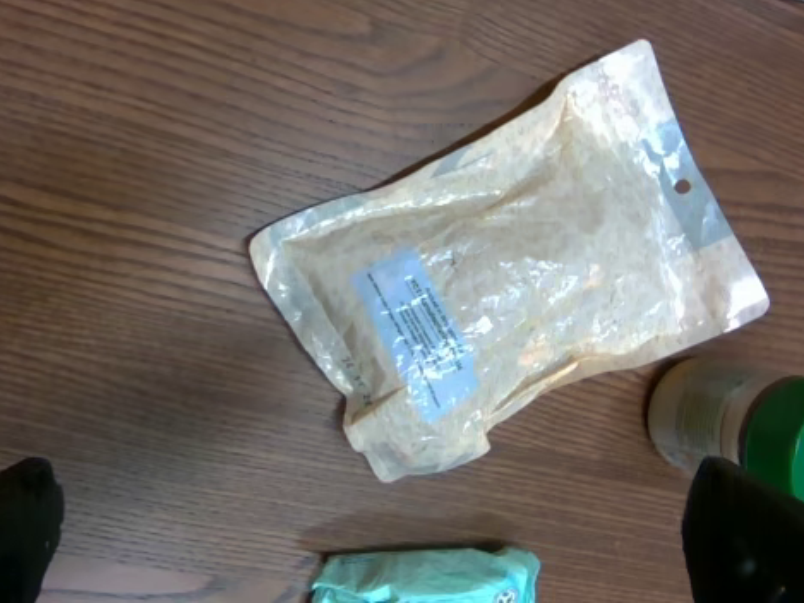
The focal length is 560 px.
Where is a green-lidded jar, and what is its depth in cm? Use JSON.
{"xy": [794, 425], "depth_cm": 24.6}
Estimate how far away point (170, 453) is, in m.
0.263
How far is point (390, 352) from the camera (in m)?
0.254
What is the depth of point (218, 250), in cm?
26.3
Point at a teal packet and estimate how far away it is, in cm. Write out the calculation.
Location: (432, 576)
Edge pixels: (319, 575), (535, 575)
Size in the image = 535 - 319 = 216 px
True size ~ 11.2 cm
Distance = focal length * true size / size in the image = 560 * 11.2 / 216 = 29.0 cm
